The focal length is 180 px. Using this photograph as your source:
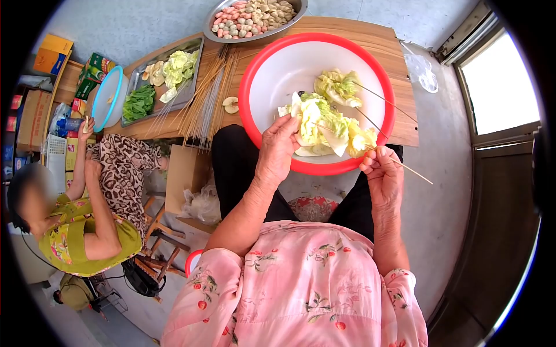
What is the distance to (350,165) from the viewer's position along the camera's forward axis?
1.186 feet

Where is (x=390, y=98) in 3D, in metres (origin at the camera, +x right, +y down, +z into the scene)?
(0.271, -0.173, 0.325)

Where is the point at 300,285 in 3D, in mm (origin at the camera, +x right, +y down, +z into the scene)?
(36, 156, 210)

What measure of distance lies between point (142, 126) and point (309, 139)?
760mm

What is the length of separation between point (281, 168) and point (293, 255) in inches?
6.02

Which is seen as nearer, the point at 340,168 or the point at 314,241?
the point at 314,241

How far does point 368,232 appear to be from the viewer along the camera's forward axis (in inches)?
15.11

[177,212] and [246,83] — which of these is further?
[177,212]

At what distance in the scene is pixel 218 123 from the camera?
0.526 m

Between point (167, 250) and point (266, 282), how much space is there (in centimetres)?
105.6

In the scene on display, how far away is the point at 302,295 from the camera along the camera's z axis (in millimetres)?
199

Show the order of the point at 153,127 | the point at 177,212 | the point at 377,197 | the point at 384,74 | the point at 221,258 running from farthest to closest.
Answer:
the point at 177,212 → the point at 153,127 → the point at 384,74 → the point at 377,197 → the point at 221,258

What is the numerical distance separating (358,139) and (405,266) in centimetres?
28.3

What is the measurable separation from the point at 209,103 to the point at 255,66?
0.734ft

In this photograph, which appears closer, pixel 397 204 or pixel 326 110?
pixel 397 204

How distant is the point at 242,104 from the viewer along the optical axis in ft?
1.281

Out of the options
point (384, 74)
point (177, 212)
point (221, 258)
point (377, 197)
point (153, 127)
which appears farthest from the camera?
point (177, 212)

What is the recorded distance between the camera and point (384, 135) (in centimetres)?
32.9

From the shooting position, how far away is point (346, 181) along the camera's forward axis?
750 mm

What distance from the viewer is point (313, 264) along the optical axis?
259 mm

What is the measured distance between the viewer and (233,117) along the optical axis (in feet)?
1.708

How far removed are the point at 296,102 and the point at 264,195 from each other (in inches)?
6.94

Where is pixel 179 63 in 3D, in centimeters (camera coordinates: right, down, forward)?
(-36.1, -41.3, 51.1)
